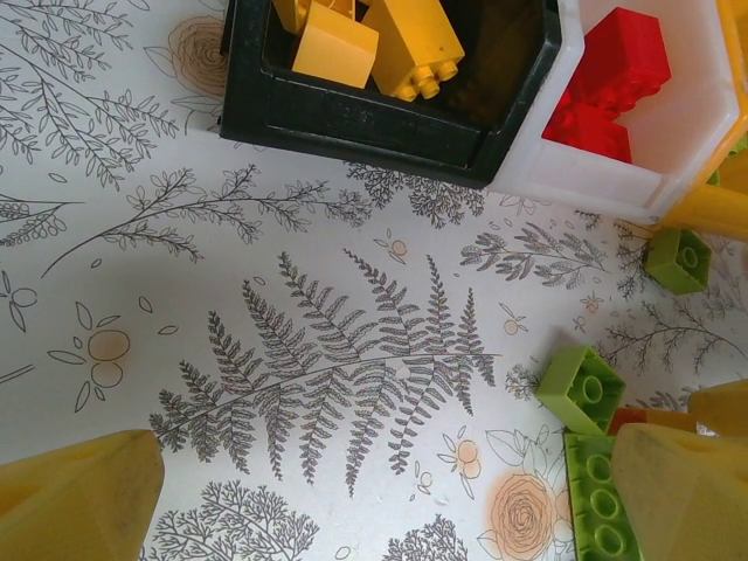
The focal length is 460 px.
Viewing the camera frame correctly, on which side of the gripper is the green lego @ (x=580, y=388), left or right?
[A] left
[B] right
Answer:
[B] right
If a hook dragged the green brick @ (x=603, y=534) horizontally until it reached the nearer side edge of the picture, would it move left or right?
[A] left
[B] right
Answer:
[B] right
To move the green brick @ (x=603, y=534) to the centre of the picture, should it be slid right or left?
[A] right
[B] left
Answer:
[B] left
